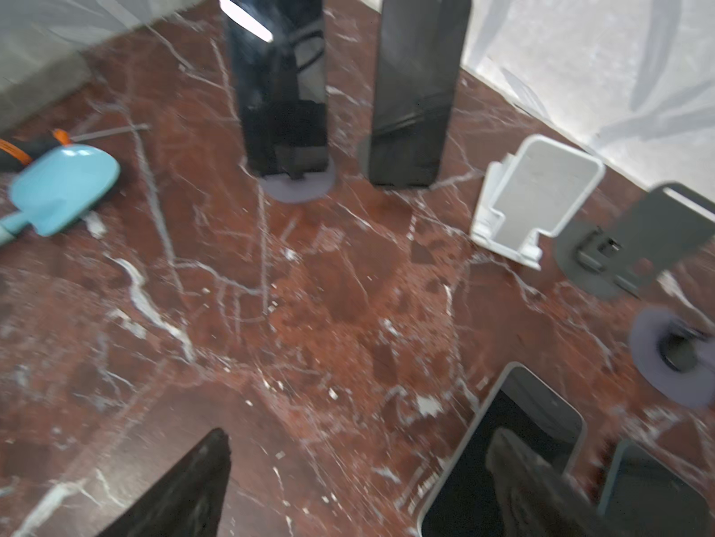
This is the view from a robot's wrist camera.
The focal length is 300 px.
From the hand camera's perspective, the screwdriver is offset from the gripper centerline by 5.2 cm up.
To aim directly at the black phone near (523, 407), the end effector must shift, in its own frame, down.
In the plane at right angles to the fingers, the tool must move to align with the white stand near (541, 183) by 16.3 cm to the right and 3.3 cm up.
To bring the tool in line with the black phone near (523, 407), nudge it right.
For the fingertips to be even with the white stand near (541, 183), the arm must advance 20.1 cm.
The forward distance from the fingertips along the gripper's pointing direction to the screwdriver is 24.1 cm.
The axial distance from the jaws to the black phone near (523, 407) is 11.0 cm.
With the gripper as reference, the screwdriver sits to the left.
